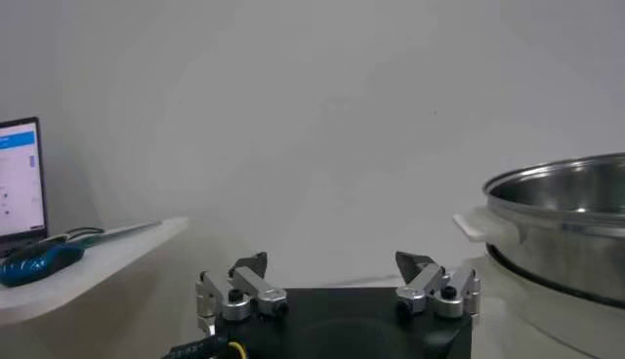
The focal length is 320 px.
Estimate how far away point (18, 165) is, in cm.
64.2
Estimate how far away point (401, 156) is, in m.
0.648
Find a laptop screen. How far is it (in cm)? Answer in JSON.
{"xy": [20, 179], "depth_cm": 63.8}
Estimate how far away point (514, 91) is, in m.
0.609
